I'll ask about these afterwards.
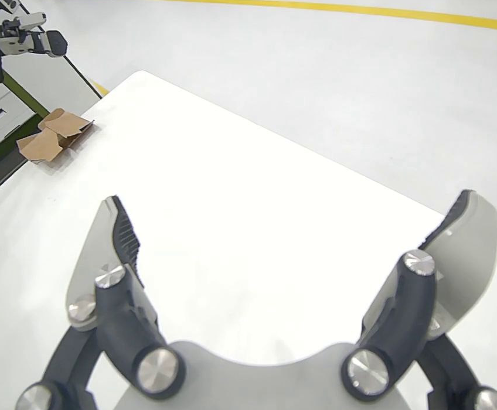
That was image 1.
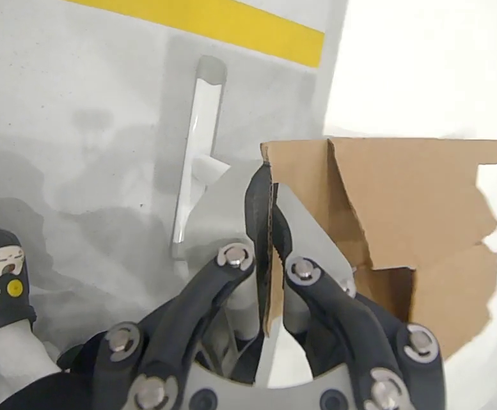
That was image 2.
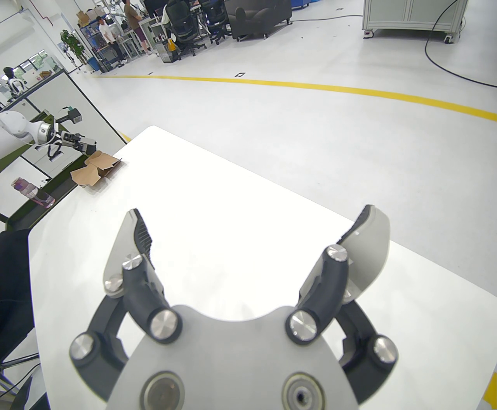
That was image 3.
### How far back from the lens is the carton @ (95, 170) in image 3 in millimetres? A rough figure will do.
584 mm

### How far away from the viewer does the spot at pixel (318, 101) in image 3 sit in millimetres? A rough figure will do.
1577 mm

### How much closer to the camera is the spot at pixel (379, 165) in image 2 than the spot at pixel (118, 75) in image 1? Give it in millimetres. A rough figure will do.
1565 mm

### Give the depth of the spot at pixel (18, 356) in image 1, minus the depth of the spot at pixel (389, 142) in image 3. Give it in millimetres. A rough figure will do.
-713 mm

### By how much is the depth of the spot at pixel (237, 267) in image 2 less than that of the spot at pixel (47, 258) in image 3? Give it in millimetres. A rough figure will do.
371 mm

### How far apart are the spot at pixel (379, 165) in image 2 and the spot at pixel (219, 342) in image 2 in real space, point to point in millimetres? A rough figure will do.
127 mm

